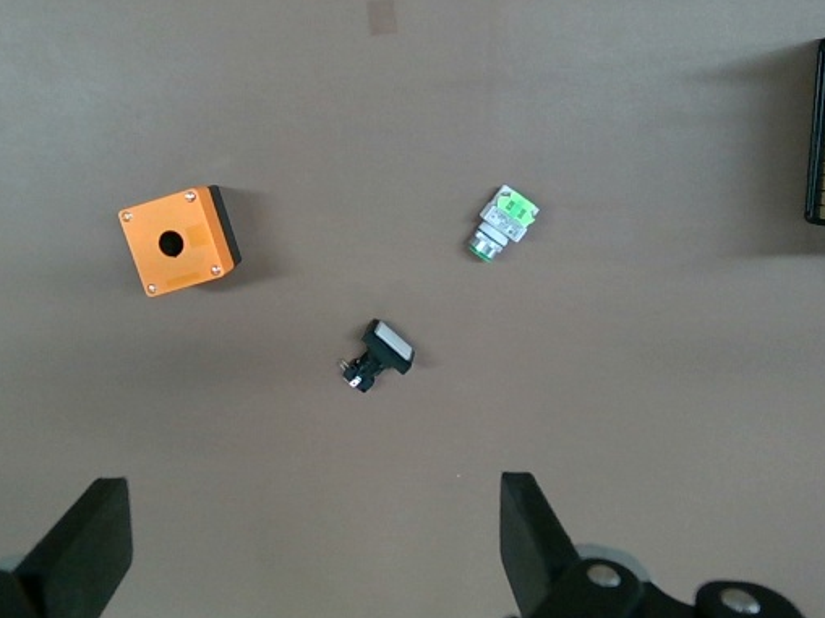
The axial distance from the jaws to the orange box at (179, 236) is 0.372m.
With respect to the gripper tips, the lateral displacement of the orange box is 0.142m left.
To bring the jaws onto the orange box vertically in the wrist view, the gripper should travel 0.043m up.
